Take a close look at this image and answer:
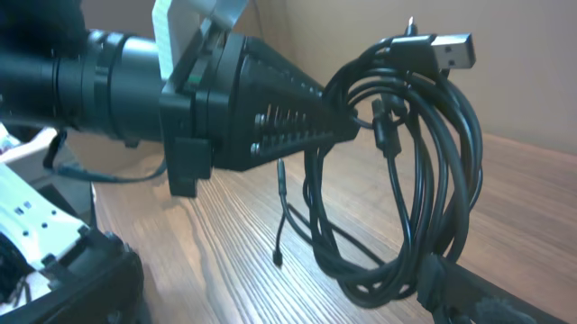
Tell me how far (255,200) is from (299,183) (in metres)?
0.103

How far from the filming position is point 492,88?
1.955 ft

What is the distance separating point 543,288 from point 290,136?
0.407 metres

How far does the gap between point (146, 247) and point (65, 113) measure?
1.659 ft

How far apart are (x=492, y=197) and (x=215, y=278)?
0.487 metres

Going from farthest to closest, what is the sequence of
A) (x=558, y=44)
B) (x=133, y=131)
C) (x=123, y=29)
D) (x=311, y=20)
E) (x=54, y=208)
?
(x=311, y=20)
(x=123, y=29)
(x=558, y=44)
(x=54, y=208)
(x=133, y=131)

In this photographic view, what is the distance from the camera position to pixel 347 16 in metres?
0.809

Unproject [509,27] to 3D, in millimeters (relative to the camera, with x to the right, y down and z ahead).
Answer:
(408, -244, 526)

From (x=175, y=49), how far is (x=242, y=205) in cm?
51.2

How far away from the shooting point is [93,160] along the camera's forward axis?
84.1 centimetres

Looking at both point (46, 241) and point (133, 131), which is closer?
point (133, 131)

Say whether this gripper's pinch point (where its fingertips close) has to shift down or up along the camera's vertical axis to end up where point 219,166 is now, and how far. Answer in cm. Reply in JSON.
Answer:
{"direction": "up", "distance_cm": 3.2}

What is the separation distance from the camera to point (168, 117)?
11.9cm

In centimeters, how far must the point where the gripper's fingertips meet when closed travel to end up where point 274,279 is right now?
39.1

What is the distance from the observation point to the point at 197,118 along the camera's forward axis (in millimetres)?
125

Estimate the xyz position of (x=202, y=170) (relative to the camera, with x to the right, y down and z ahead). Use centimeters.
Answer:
(-4.0, 0.4, 14.1)

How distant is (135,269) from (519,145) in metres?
0.719

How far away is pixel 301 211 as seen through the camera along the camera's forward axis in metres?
0.568

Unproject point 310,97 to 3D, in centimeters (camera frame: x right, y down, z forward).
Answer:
(1.4, -3.4, 15.8)

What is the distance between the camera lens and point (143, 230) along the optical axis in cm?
62.5

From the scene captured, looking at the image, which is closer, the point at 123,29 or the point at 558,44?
the point at 558,44

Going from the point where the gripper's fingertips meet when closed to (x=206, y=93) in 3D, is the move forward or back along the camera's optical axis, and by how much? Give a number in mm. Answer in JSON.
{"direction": "forward", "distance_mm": 29}

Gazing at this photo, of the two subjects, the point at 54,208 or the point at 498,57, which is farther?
the point at 498,57

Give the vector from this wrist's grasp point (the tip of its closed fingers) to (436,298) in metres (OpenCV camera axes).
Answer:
(0.045, 0.006, -0.008)

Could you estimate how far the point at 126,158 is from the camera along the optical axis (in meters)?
0.889

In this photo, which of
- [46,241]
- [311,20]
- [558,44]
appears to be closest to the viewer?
[46,241]

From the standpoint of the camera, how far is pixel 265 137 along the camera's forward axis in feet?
0.555
